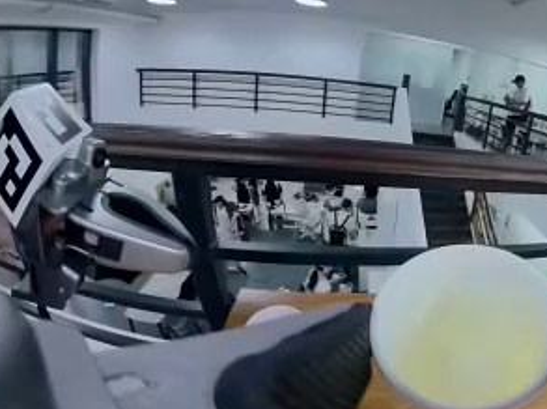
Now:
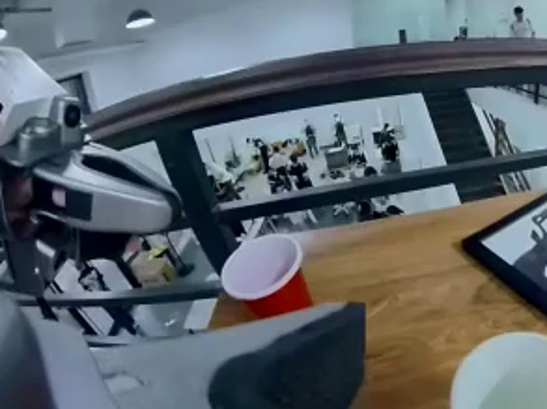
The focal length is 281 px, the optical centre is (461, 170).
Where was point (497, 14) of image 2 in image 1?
[499, 78]
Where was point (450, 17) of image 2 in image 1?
[455, 71]
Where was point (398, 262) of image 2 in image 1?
hidden
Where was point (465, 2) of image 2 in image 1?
[471, 61]
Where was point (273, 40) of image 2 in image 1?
[283, 54]
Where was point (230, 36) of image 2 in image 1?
[243, 39]
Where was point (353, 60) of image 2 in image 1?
[369, 153]
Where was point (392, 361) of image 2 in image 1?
out of view
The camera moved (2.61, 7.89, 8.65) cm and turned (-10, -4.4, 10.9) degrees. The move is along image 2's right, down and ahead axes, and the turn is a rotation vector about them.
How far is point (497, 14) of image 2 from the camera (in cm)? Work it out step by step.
Same point in image 1: (499, 78)
Lens distortion: too large to triangulate
Depth ≈ 551.1 cm
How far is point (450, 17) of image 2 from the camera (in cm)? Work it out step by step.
Same point in image 1: (455, 71)
Lens distortion: too large to triangulate
Depth ≈ 536.9 cm
